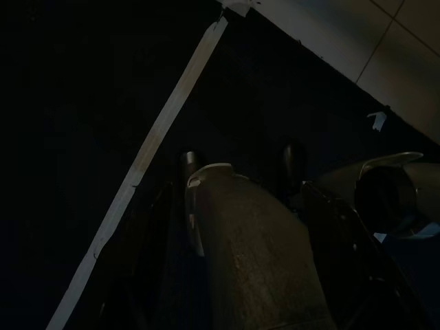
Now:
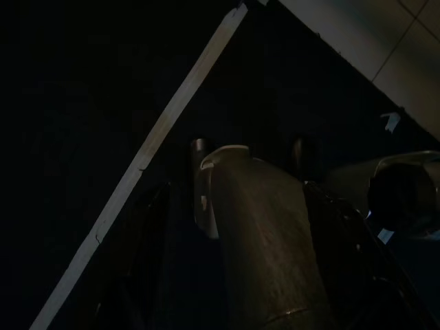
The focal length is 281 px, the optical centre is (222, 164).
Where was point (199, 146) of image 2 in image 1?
[189, 159]
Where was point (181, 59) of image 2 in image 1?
[166, 75]
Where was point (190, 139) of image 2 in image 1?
[180, 152]
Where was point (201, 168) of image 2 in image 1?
[188, 185]
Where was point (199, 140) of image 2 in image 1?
[189, 153]
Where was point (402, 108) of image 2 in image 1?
[388, 106]
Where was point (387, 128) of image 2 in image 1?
[374, 127]
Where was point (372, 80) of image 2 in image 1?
[356, 81]
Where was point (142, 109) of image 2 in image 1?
[131, 126]
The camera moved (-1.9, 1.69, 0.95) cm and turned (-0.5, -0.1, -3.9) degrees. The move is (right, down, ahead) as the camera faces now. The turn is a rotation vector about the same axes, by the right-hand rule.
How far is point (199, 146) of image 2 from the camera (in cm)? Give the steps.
Same point in image 1: (189, 159)
Lens distortion: small
Corrected for the turn = (189, 159) rotated by (0.5, 0.1, 3.9) degrees = (190, 154)
Shift in x = 190 - 199 = -9 px, too small to triangulate
Depth ≈ 60.6 cm
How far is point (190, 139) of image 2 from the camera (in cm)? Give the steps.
Same point in image 1: (180, 152)
Lens distortion: small
Corrected for the turn = (180, 152) rotated by (0.5, 0.1, 3.9) degrees = (181, 147)
Shift in x = 181 - 190 = -9 px, too small to triangulate
Depth ≈ 62.7 cm
